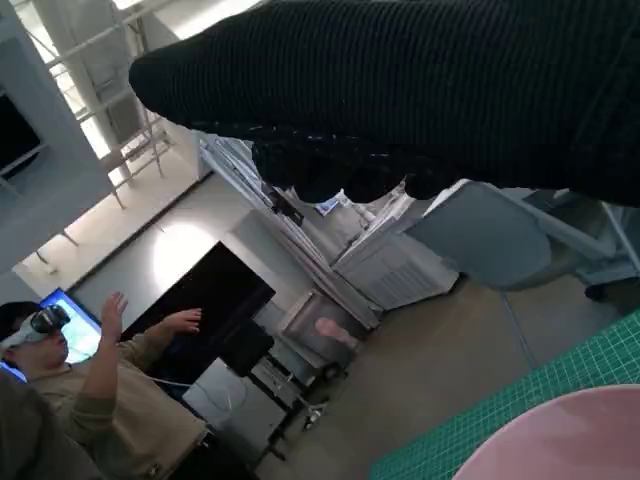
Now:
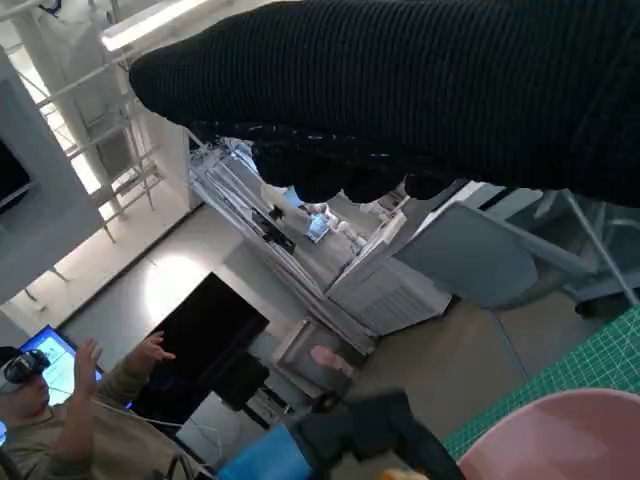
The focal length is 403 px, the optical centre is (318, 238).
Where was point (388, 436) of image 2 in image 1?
moved
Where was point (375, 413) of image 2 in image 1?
moved
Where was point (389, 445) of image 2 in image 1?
moved
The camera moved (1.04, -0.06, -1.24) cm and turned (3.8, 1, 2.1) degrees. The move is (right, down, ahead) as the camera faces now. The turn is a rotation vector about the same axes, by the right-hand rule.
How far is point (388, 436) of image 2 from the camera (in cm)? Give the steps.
In image 1: it moved, so can't triangulate
Depth by eye ≈ 25.2 cm
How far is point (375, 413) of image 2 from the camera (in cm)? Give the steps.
In image 1: it moved, so can't triangulate
Depth by eye ≈ 25.8 cm
